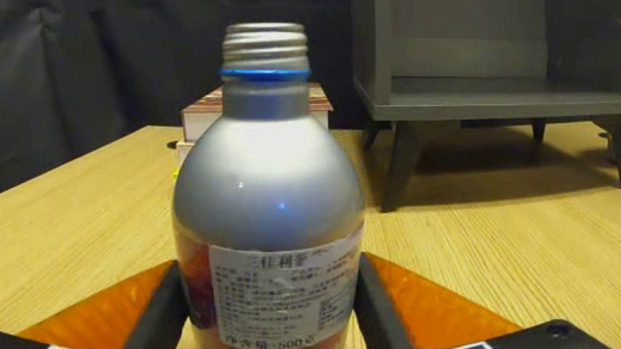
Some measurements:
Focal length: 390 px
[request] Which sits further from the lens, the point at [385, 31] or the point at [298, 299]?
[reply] point at [385, 31]
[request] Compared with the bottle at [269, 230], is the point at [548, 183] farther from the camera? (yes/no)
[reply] yes
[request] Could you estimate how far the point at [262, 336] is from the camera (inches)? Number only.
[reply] 4.4
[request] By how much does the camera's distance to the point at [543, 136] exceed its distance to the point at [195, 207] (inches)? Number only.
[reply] 20.7
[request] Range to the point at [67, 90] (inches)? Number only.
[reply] 29.0
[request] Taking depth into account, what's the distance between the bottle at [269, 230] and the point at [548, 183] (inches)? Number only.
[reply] 19.4
